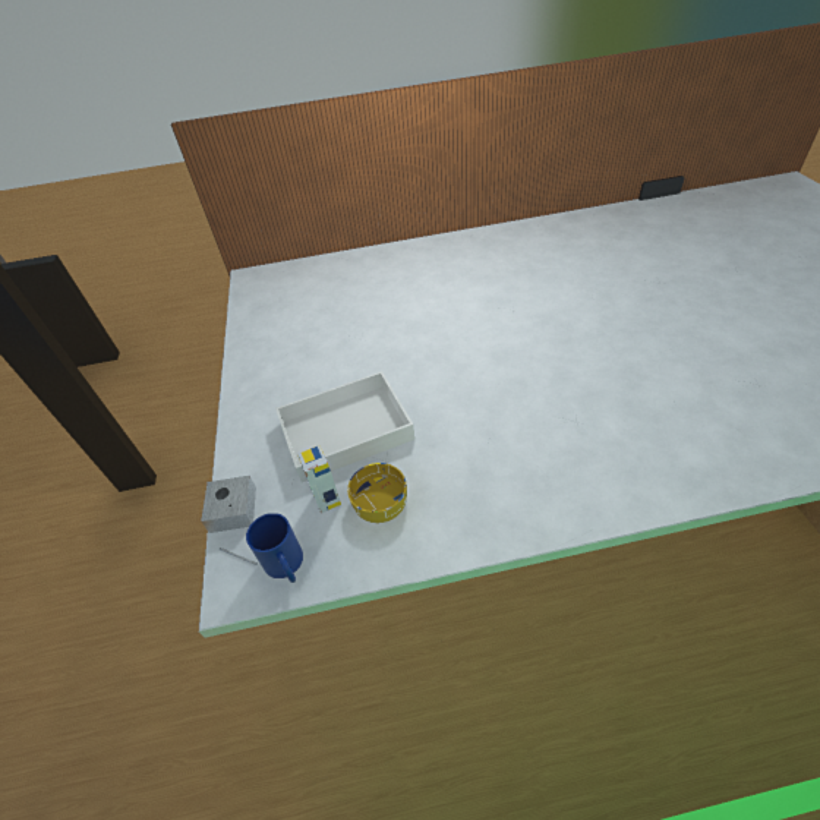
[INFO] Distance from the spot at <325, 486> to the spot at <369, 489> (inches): 3.7
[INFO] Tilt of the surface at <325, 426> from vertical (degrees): 90
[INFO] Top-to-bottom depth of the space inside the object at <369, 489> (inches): 1.4
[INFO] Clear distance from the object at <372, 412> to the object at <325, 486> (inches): 1.4
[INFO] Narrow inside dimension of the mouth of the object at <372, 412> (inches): 6.2
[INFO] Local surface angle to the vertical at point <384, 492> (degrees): 90
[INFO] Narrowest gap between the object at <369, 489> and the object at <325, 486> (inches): 0.7
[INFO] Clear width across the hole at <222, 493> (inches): 1.0
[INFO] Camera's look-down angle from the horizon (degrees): 47
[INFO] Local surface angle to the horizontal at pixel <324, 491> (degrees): 90
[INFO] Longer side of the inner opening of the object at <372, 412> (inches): 8.7
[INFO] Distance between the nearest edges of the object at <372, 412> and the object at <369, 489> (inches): 1.9
